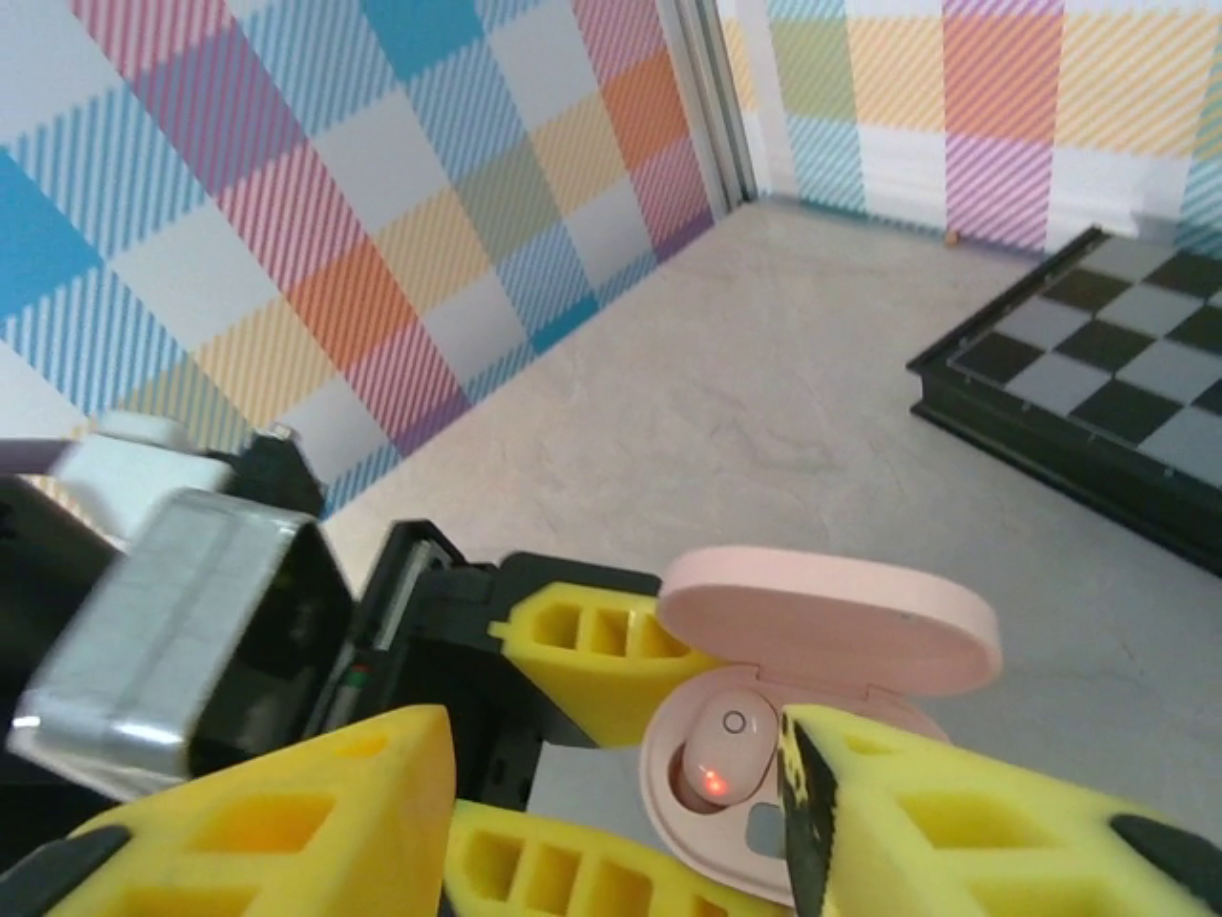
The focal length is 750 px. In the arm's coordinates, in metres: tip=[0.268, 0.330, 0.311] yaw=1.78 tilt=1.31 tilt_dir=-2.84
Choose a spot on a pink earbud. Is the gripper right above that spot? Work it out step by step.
Pink earbud: pixel (732, 740)
Where the gripper would land: (709, 885)
Error right in the image ~ 0.007 m
Error up in the image ~ 0.022 m
Image right, in the arm's axes = (cos(yaw), sin(yaw)) = (cos(1.78), sin(1.78)) = (-0.208, 0.978)
Image up, in the arm's axes = (-sin(yaw), cos(yaw)) = (-0.978, -0.208)
Move = error right * image right + error up * image up = 0.007 * (-0.208, 0.978) + 0.022 * (-0.978, -0.208) = (-0.023, 0.002) m
Goal = tip + move = (0.268, 0.330) + (-0.023, 0.002) = (0.245, 0.332) m
Length of the move = sqrt((-0.023)**2 + 0.002**2) = 0.023 m
Lined up (within 0.02 m)? 0.023 >= 0.02, so no
